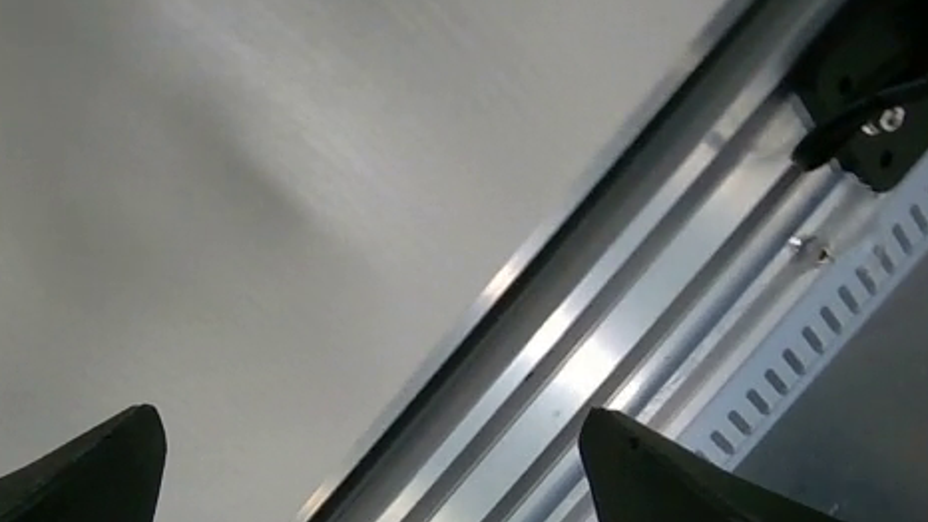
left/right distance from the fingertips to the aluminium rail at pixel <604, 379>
0.082 m right
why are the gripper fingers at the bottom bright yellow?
They aren't yellow, they're dark, close to black.
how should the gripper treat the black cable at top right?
Avoid snagging or pulling it.
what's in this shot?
A wrist-camera view of a plain grey surface beside diagonal silver metal rails, with a slotted pale strip, a dark fitting with a cable, and two dark gripper fingers at the bottom.
